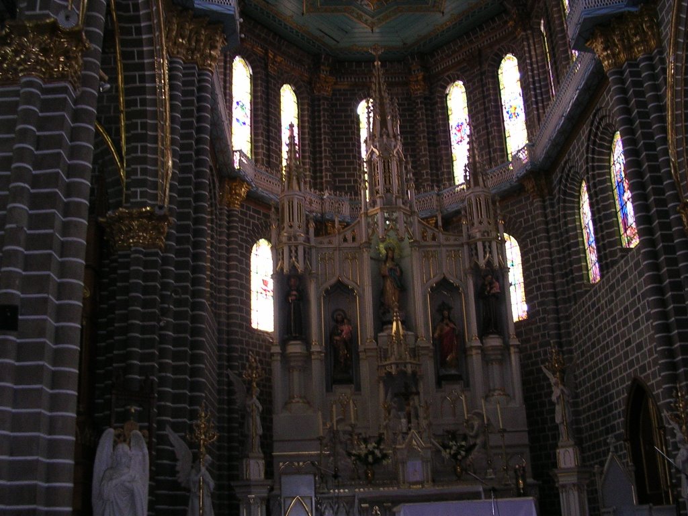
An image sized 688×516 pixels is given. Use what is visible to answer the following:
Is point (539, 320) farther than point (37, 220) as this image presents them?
Yes

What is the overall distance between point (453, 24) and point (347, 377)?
14507 millimetres

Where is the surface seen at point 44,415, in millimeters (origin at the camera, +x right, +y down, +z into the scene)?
(-3670, 1928, 10156)

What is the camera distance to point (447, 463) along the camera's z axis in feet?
71.4

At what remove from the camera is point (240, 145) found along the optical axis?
1106 inches

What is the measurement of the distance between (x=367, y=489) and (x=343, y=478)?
269 centimetres

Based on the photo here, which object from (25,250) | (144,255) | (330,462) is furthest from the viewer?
(330,462)

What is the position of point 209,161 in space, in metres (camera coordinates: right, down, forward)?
(-3.48, -2.51, 21.58)

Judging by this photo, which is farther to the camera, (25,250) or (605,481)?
(605,481)

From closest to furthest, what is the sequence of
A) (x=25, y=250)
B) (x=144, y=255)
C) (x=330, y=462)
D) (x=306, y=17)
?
(x=25, y=250) < (x=144, y=255) < (x=330, y=462) < (x=306, y=17)

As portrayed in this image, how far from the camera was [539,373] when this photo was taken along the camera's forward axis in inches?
997

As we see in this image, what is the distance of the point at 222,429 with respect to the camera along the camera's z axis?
2370 centimetres

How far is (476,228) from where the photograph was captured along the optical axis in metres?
25.2

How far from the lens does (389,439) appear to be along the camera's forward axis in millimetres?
21828

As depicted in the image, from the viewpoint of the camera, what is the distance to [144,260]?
1630 cm

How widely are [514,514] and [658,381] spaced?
5.99m

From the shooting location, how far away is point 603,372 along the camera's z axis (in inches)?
866

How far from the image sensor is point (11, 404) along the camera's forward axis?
1003 centimetres

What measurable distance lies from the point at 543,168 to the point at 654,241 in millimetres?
8453

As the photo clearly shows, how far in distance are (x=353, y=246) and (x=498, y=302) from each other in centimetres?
470

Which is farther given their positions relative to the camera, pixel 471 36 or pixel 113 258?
pixel 471 36

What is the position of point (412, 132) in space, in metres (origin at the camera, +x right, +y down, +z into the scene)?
(2.65, -4.84, 31.92)

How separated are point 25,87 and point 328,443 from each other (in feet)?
45.1
